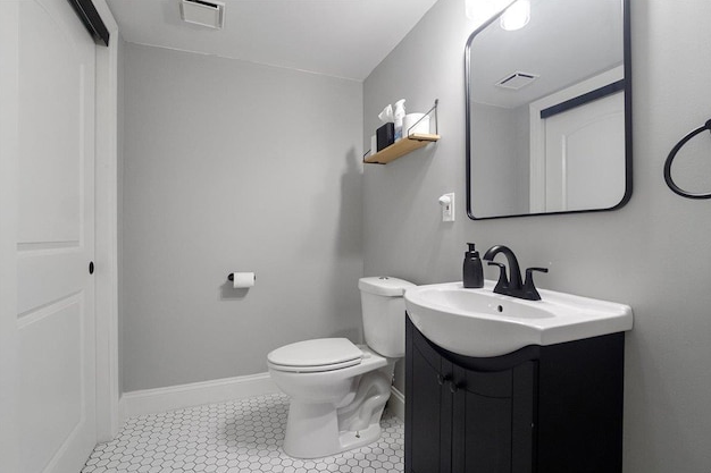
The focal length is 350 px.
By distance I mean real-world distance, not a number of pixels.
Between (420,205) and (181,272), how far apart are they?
1.45m

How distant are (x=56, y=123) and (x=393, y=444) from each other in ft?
6.52

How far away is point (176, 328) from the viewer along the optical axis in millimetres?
2056

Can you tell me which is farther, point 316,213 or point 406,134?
point 316,213

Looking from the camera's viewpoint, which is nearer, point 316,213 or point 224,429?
point 224,429

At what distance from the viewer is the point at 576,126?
1.05m

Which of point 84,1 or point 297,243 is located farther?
point 297,243

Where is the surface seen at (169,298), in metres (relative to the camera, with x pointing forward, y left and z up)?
(2.04, 1.09, -0.37)

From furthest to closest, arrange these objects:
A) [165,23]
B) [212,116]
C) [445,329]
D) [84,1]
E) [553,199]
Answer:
[212,116], [165,23], [84,1], [553,199], [445,329]

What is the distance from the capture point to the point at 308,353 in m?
1.62

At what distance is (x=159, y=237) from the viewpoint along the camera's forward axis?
2.02 m

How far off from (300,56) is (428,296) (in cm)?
169

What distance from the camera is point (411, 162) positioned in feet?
6.14

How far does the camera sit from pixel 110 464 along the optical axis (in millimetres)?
1551

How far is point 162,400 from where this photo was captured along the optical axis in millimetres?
2022

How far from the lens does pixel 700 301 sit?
78 cm

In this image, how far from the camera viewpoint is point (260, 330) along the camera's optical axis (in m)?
2.23

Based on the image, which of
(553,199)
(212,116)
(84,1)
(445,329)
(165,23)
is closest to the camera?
(445,329)

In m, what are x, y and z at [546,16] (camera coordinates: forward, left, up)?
(1.14, -0.64, 0.73)

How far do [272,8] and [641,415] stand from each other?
2.11 m

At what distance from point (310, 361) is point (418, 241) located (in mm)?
802

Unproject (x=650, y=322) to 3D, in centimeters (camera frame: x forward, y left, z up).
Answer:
(87, -75, -22)

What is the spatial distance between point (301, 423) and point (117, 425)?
3.33ft
